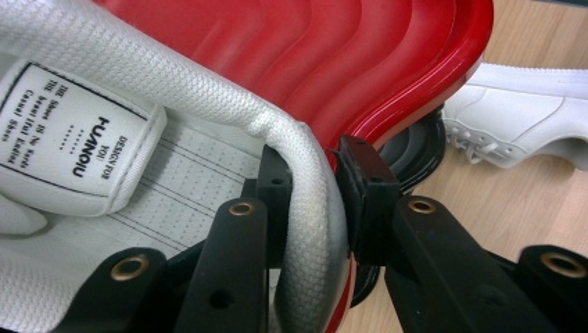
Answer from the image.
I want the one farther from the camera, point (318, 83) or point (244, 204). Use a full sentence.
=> Of point (318, 83) and point (244, 204), the more distant from the viewpoint is point (318, 83).
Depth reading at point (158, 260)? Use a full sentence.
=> In camera coordinates, point (158, 260) has a depth of 62 mm.
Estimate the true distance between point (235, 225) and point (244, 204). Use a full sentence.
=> Measured point to point, point (235, 225) and point (244, 204) are 9 mm apart.
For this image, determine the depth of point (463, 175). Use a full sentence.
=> Relative to the camera, point (463, 175) sits at a depth of 427 mm.
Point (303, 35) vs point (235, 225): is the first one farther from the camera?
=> Yes
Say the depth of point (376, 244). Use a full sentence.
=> Point (376, 244) lies at roughly 86 mm from the camera.
